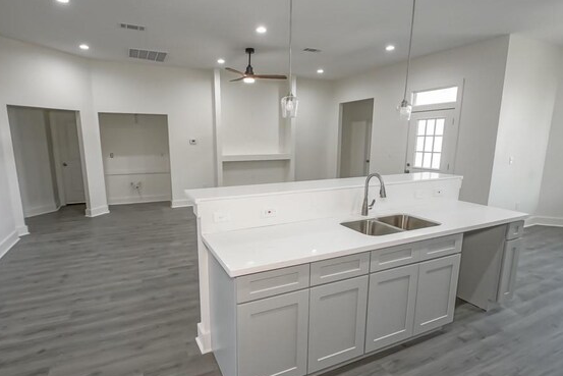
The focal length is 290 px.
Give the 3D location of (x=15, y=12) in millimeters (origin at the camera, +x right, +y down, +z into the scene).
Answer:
(-3150, -2074, 3193)

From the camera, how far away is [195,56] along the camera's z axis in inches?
203

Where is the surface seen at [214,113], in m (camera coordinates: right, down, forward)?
(-1.53, -1.68, 6.35)

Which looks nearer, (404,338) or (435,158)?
(404,338)

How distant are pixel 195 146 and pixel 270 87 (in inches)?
92.0

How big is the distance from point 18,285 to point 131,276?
1115 mm

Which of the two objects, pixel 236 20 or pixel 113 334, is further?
pixel 236 20

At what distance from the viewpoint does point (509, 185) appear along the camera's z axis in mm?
4850

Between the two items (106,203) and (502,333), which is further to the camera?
(106,203)

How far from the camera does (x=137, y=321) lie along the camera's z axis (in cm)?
244

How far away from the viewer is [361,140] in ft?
27.2

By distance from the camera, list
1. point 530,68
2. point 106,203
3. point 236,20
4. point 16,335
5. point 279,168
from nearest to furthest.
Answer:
point 16,335, point 236,20, point 530,68, point 106,203, point 279,168

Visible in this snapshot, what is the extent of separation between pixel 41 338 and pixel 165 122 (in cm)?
546

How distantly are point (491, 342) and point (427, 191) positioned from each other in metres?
1.36

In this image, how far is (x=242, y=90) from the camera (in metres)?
6.76

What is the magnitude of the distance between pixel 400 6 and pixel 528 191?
161 inches

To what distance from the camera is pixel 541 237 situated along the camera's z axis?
4732 mm

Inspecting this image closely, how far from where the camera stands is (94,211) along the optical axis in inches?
215

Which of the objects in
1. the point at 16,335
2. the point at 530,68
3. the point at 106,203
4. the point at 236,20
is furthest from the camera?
the point at 106,203

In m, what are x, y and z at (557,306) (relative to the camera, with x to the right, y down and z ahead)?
(2.59, 1.11, 2.86)

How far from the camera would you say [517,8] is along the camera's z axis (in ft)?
11.1

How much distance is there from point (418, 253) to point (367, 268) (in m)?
0.48

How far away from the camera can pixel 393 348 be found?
2222 mm
